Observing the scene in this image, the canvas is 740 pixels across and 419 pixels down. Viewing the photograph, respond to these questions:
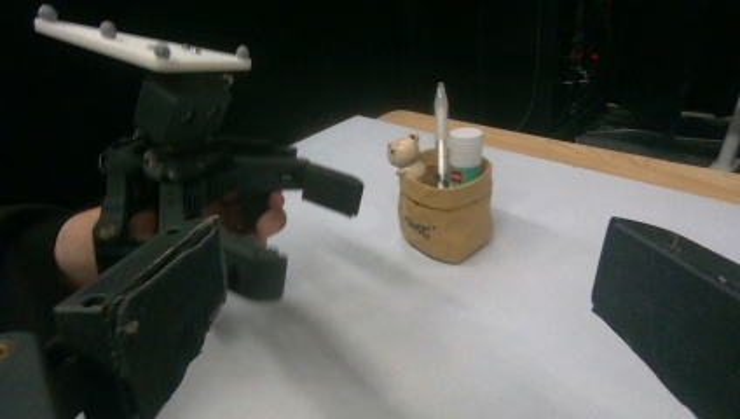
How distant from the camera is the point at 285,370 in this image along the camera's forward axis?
0.264m

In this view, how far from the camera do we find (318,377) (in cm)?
25.6

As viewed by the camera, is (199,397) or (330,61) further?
(330,61)

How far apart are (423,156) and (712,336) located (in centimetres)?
28.8

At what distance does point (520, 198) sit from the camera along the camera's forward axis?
1.289 feet

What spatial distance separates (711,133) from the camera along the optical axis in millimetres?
1609

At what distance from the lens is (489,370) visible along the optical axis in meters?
0.238

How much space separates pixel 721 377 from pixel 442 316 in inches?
8.90

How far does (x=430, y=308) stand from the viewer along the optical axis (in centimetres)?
29.0

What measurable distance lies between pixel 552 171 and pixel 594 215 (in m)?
0.090

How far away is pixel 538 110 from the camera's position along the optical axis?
153.5 centimetres

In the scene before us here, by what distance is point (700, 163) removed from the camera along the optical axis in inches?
57.08

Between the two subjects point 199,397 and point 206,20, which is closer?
point 199,397

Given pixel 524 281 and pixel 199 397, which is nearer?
pixel 199 397

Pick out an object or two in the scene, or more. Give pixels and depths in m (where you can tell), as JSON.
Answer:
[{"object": "pen", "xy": [442, 131]}, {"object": "glue stick", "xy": [466, 149], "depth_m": 0.290}]

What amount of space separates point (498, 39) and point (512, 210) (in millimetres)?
1265

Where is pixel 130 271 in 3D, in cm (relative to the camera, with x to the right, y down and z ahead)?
(-4.0, 1.1, 6.4)

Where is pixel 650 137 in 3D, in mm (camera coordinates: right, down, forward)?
(1252, -322, 1681)
